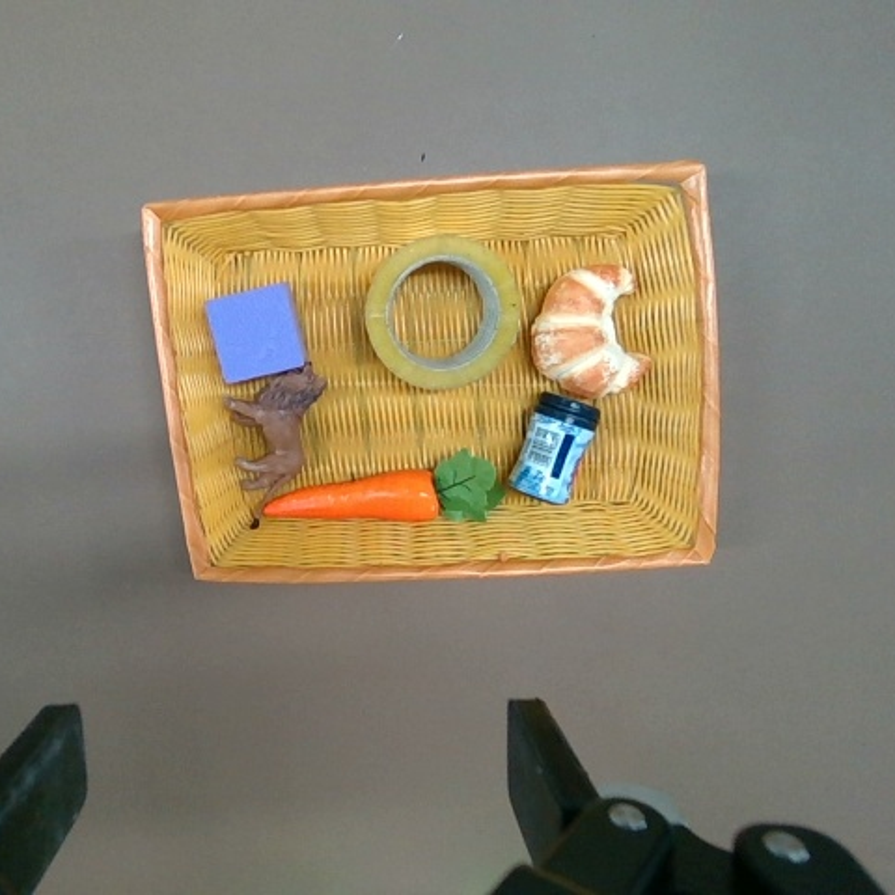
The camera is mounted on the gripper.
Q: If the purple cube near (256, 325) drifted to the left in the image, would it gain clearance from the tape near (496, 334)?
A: Yes
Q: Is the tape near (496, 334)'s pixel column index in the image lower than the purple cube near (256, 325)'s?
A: No
